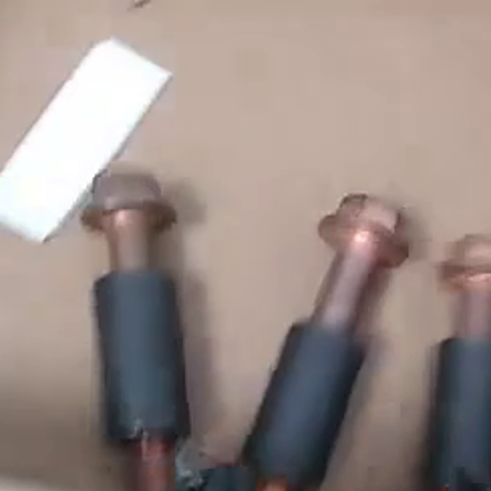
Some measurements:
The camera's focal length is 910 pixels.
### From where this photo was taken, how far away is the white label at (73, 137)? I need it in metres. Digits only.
0.212

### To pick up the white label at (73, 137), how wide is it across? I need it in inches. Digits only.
0.8

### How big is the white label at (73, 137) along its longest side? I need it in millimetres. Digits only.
53

